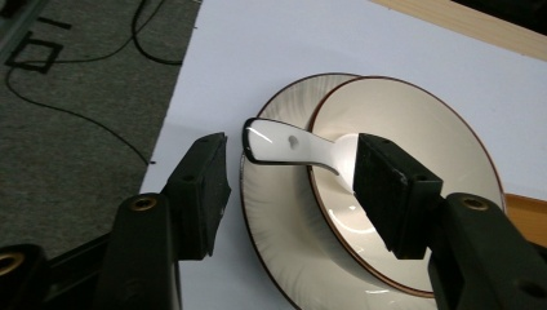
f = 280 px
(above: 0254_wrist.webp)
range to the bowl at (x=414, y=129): 18.1 cm
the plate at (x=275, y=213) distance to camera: 17.7 cm
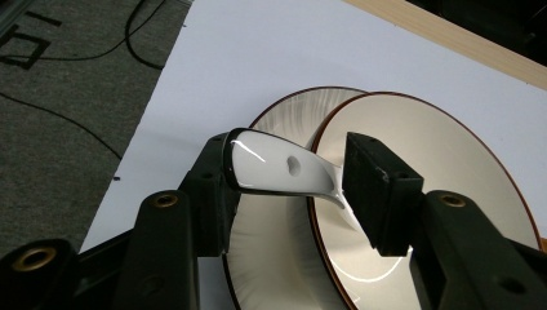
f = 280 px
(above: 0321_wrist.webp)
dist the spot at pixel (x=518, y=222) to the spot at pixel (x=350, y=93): 11.2 cm
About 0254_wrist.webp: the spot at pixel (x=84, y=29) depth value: 94.1 cm
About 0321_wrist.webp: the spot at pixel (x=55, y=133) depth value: 75.7 cm
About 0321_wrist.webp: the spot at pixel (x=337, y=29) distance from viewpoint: 26.0 cm
